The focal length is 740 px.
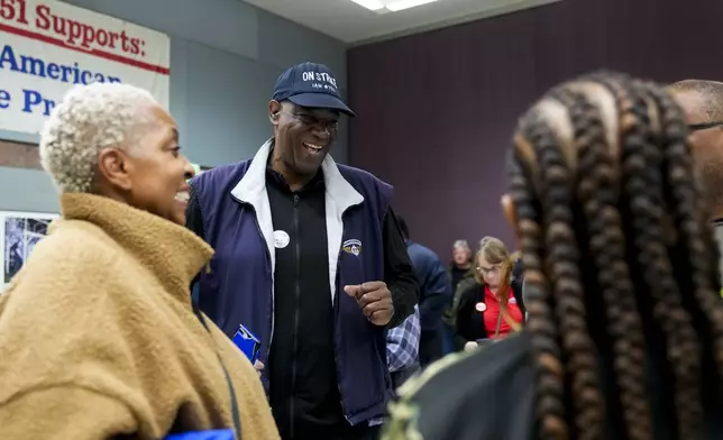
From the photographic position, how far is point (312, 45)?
7141mm

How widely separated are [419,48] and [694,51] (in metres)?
2.49

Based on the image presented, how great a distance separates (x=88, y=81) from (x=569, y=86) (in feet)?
15.4

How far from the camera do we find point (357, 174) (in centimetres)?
222

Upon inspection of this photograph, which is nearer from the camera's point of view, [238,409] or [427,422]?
[427,422]

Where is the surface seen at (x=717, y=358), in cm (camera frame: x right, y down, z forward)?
(35, 14, 74)

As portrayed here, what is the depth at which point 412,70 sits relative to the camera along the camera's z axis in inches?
286

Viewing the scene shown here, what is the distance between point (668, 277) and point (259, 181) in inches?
59.1

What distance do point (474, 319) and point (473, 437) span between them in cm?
399

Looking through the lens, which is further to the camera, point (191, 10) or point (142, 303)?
point (191, 10)

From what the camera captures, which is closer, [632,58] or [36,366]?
[36,366]

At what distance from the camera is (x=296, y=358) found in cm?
200

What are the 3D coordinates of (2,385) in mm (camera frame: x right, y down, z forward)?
(-564, 260, 1164)

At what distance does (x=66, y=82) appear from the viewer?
4.84 m

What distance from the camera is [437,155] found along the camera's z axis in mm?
7113

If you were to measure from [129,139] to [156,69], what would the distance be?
14.2 feet

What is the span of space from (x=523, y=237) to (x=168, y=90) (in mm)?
5210

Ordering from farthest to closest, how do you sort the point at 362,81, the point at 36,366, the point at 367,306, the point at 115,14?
the point at 362,81 → the point at 115,14 → the point at 367,306 → the point at 36,366

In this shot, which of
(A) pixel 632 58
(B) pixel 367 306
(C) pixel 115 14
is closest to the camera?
(B) pixel 367 306

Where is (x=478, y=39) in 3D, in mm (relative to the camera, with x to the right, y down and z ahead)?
(1092, -1677, 6887)

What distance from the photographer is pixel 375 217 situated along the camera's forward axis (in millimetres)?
2182

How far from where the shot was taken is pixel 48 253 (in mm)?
1250

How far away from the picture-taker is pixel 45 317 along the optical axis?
46.5 inches
